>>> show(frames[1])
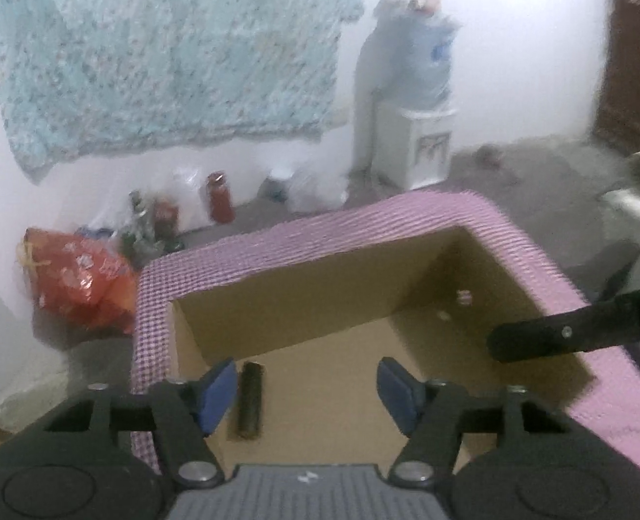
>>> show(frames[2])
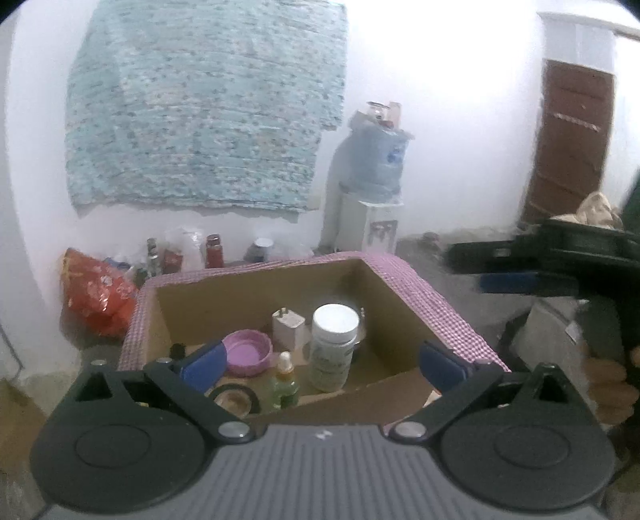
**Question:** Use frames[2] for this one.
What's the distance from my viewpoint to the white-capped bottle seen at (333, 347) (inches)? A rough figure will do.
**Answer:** 16 in

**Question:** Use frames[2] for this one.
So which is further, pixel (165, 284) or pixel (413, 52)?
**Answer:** Pixel (413, 52)

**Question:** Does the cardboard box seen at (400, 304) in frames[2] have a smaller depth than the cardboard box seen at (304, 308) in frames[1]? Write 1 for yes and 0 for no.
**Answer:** 0

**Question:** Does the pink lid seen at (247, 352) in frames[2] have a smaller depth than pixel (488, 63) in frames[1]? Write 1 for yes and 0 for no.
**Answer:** 1

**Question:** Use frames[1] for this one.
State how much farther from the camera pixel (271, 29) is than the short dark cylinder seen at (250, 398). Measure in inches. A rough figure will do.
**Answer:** 32 in

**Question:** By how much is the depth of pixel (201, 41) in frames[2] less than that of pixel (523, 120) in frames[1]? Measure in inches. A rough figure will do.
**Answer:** 34 in

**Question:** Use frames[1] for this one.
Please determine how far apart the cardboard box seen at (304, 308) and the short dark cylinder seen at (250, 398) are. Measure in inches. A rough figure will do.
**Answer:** 4 in

